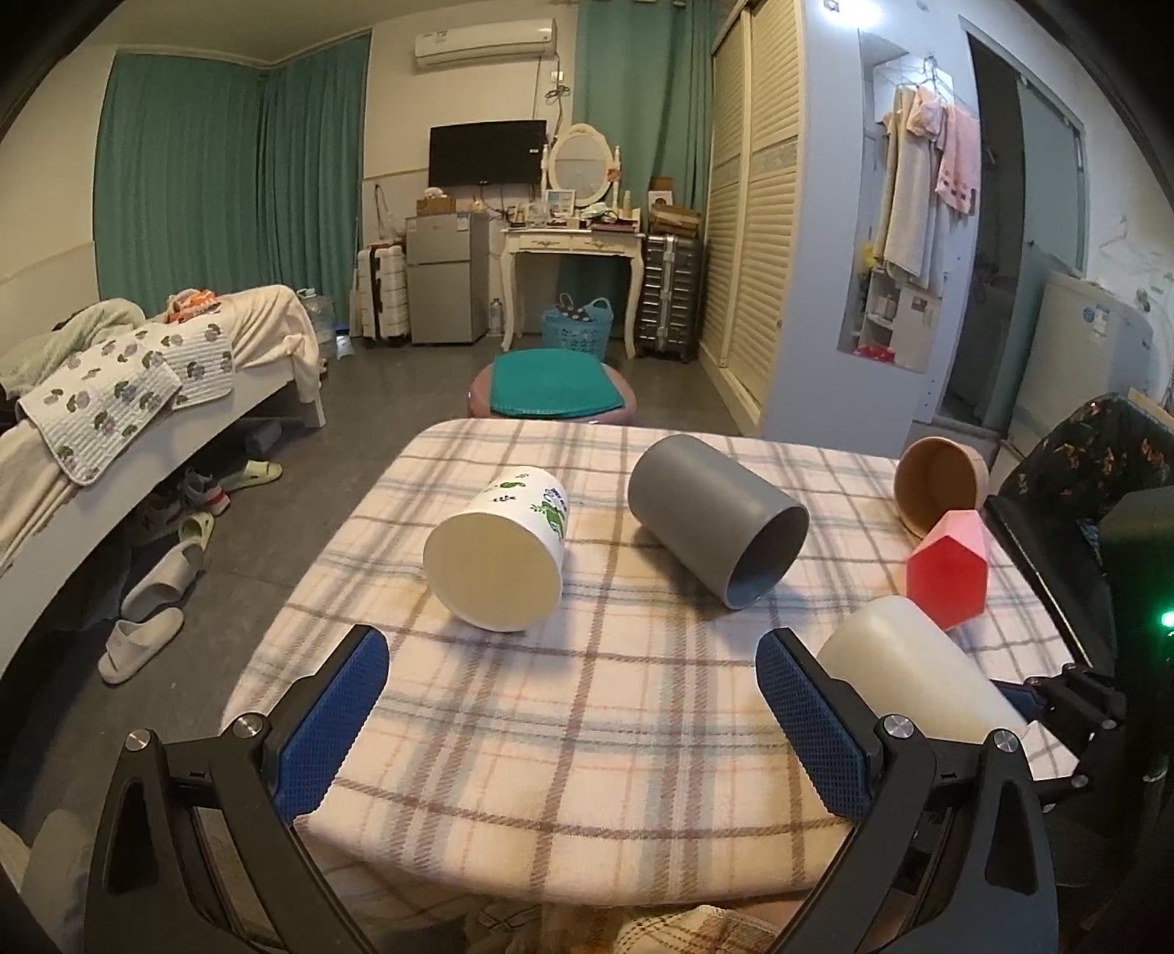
**Question:** If the brown cup near (943,475) tows the white cup near (491,558) behind it, which way is the pair heading in the image, left or right?
[A] left
[B] right
**Answer:** B

**Question:** Which would be the incorrect pick if the instruction was 'take the one on the left in this view', the pale grey cup near (723,521) or the brown cup near (943,475)?
[A] the brown cup
[B] the pale grey cup
**Answer:** A

**Question:** After turning this image a quarter turn counterclockwise, is the pale grey cup near (723,521) below or above the white cup near (491,558)?
[A] above
[B] below
**Answer:** A

**Question:** Is the sign of range_to(the white cup near (491,558)) minus range_to(the brown cup near (943,475)) negative or positive?
[A] positive
[B] negative
**Answer:** B

